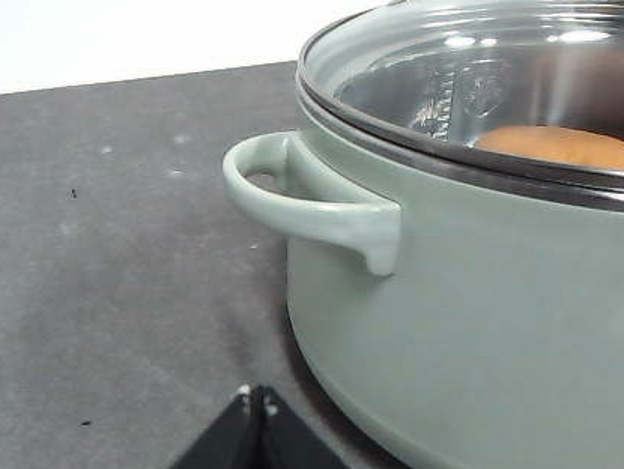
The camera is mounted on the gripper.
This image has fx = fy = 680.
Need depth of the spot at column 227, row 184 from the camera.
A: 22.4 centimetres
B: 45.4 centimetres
A
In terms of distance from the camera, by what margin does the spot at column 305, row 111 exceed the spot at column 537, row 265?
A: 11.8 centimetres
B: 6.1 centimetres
B
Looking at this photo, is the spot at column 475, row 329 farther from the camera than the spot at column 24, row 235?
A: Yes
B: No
B
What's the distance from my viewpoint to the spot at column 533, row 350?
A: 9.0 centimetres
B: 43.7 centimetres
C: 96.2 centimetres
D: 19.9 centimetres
D
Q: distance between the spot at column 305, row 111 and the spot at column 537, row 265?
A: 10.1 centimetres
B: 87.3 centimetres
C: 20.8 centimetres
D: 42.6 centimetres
A
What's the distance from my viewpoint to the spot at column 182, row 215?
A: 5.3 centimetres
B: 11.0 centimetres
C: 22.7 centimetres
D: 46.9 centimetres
D
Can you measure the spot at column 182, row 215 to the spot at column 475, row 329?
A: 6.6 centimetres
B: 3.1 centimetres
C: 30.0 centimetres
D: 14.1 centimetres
C
